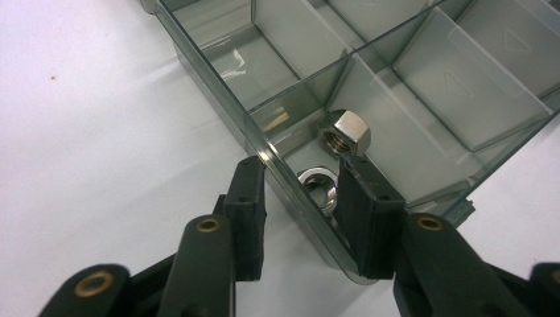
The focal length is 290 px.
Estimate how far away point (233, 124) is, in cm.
12.8
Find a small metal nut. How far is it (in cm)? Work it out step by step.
Pixel: (345, 134)
Endpoints: (318, 132), (370, 132)
Apparent size = 370 - 318 = 52 px
Real size ≈ 2.3 cm
Distance from the camera = focal length × real size / apparent size = 290 × 2.3 / 52 = 12.8 cm
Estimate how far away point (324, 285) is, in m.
0.119
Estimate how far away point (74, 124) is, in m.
0.129
